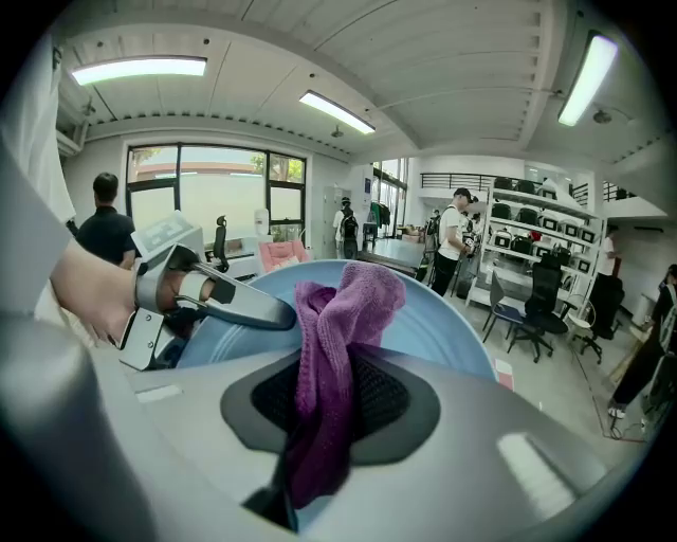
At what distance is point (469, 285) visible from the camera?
2.215 metres

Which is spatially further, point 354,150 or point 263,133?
point 354,150

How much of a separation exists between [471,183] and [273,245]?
22.797 feet

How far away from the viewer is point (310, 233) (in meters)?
3.693

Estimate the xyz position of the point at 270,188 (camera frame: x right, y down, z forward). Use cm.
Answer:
(-136.4, -163.1, 307.4)

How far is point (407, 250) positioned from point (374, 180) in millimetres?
2533

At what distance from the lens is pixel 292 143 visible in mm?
2771

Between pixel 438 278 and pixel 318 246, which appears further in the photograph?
pixel 318 246

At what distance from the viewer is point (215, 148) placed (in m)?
2.118

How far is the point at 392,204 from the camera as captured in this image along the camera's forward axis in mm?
5695

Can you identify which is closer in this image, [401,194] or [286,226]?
[286,226]

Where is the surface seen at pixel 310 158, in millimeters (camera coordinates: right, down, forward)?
(-551, -2448, 3225)

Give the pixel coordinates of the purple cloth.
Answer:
[342,312]

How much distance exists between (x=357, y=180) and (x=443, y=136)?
8.268ft

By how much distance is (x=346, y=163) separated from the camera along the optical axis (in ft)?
12.648

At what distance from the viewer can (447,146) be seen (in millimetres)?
2181

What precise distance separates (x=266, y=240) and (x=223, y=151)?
192.8 cm

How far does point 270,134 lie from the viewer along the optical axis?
242.4 centimetres
